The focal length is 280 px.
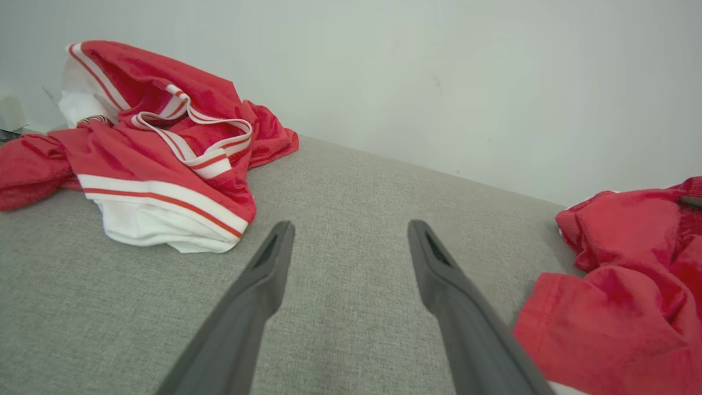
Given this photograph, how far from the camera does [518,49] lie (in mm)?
559

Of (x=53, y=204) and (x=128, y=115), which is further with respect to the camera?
(x=128, y=115)

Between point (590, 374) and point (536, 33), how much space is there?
60.9 centimetres

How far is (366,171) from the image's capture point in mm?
343

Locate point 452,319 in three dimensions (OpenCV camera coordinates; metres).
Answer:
(0.025, 0.030, 0.070)

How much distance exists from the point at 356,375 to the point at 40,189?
0.249 meters

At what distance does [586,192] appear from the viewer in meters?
0.709

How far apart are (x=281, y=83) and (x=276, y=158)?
367mm

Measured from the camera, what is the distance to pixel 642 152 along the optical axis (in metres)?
0.650

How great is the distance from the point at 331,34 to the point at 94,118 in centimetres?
45.0

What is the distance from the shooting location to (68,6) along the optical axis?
544mm

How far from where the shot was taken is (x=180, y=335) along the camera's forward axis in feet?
0.474

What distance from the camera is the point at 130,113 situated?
0.809 feet

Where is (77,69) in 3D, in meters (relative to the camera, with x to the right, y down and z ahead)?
(-0.220, -0.103, 0.217)

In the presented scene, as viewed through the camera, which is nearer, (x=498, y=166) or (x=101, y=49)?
(x=101, y=49)

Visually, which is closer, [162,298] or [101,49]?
[162,298]

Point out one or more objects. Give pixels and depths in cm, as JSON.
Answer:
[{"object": "garment", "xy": [622, 286], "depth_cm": 18.9}]

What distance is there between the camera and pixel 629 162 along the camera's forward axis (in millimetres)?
664
